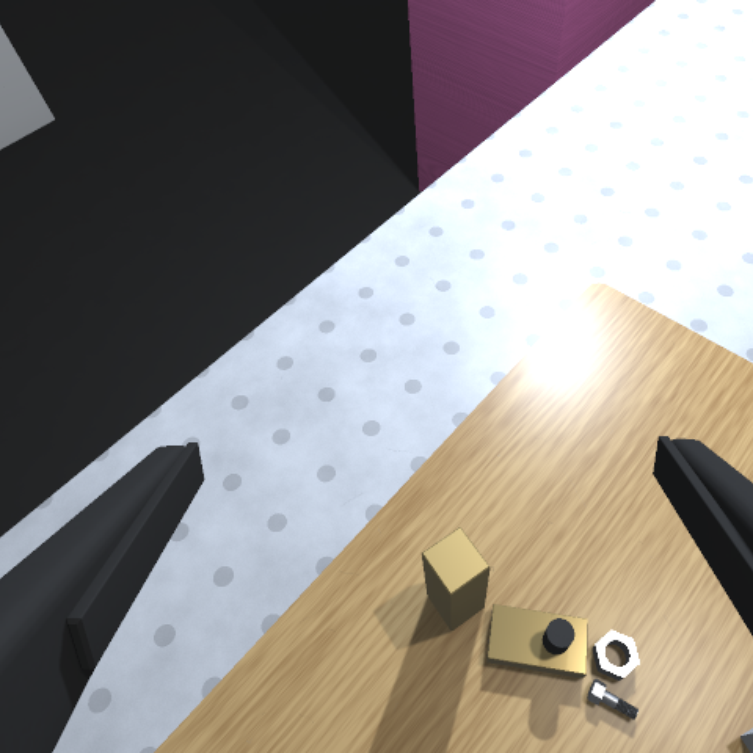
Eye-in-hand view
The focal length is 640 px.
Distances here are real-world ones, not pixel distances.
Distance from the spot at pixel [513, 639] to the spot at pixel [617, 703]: 3 inches
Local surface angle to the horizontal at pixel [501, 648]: 0 deg
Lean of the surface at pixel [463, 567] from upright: 90 deg
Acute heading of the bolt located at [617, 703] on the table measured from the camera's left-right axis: 32 deg
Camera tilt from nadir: 35 deg
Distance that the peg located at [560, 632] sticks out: 1 inch
